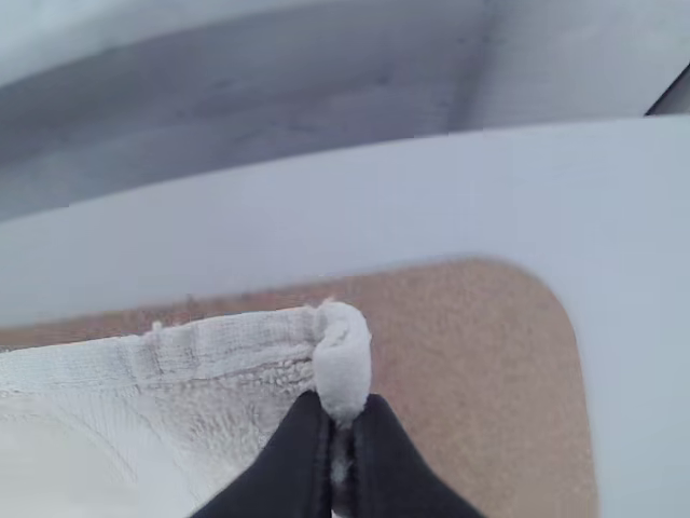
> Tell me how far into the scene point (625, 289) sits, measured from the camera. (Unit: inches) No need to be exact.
The camera is separated from point (625, 289) by 9 inches.
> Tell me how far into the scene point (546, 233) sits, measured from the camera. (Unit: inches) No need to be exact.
The camera is separated from point (546, 233) by 10 inches.
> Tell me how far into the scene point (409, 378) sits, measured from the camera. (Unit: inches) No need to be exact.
The camera is separated from point (409, 378) by 9 inches.
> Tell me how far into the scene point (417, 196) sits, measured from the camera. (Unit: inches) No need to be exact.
The camera is separated from point (417, 196) by 10 inches.
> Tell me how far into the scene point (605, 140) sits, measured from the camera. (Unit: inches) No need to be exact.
The camera is separated from point (605, 140) by 10 inches.
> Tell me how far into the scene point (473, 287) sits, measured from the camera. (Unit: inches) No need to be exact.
The camera is separated from point (473, 287) by 9 inches.
